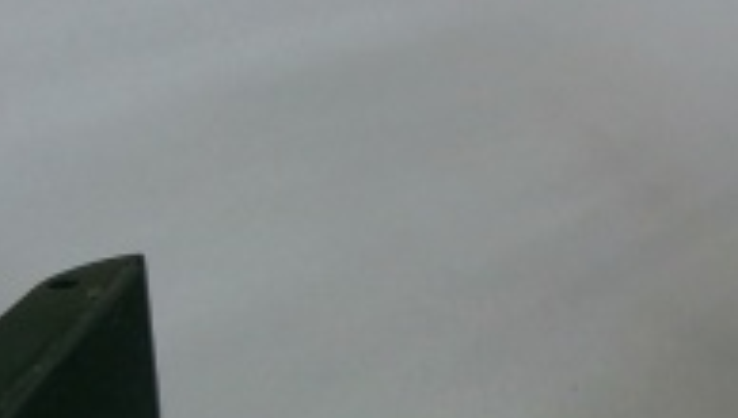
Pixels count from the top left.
(1) how far is the point at (x=648, y=89) from the point at (x=454, y=9) in real life
Roughly is fine. Use a full sentence.
Solution: The distance of the point at (x=454, y=9) from the point at (x=648, y=89) is about 11 centimeters.
(2) From this vantage point, how far off is the point at (x=705, y=378)? Roughly is fine. Use a full sentence.
Solution: The depth of the point at (x=705, y=378) is 31 centimeters.
(3) Which one is deeper in the image, the point at (x=302, y=85) or the point at (x=454, y=9)? Use a full sentence.
Solution: Comparing the point at (x=302, y=85) and the point at (x=454, y=9), the more distant object is the point at (x=454, y=9).
(4) The point at (x=542, y=157): more than 20 centimeters from the lens or not?
Solution: yep
(5) Estimate how far from the lens the point at (x=648, y=89) is. Roughly is fine. Use a full sentence.
Solution: Relative to the camera, the point at (x=648, y=89) sits at a depth of 41 centimeters.
(6) Guess how far the point at (x=43, y=55) is from the lens. Roughly is fine. Use a full sentence.
Solution: The camera sees the point at (x=43, y=55) at a depth of 32 centimeters.
